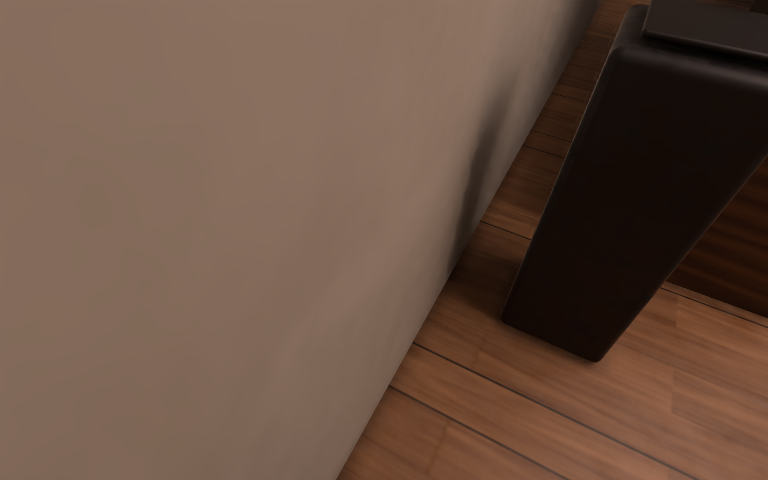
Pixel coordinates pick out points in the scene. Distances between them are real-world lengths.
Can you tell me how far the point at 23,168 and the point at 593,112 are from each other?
0.737 metres

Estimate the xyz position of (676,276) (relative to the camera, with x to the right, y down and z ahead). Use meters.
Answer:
(0.840, 0.105, 1.242)

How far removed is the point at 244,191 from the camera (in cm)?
26.9

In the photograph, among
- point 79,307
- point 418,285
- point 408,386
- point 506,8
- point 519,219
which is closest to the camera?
point 79,307

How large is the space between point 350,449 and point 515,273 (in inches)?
26.74

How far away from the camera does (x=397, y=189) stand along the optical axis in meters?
0.536

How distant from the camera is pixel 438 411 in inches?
38.25

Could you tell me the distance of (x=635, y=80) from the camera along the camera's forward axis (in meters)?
0.639

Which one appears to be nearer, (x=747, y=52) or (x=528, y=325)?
(x=747, y=52)

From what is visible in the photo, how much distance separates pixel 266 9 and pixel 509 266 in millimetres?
1160

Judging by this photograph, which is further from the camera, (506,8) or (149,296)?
(506,8)

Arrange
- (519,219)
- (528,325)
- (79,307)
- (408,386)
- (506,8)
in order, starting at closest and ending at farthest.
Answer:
(79,307)
(506,8)
(408,386)
(528,325)
(519,219)

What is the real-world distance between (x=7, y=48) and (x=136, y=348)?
0.156 m

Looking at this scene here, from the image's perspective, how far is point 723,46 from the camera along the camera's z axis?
59.2cm

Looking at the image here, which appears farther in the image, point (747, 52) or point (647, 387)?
point (647, 387)

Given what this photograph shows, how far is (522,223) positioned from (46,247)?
1382 millimetres

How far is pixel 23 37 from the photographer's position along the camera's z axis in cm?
13.9

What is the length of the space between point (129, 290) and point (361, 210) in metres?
0.266

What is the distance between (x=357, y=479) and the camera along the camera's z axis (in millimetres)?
868

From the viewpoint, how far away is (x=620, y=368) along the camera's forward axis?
3.503 feet

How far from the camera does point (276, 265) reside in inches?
13.31

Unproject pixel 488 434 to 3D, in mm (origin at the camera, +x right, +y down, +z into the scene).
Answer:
(227, 423, 941)

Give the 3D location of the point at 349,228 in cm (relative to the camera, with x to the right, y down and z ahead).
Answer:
(-3.5, -1.2, 44.3)
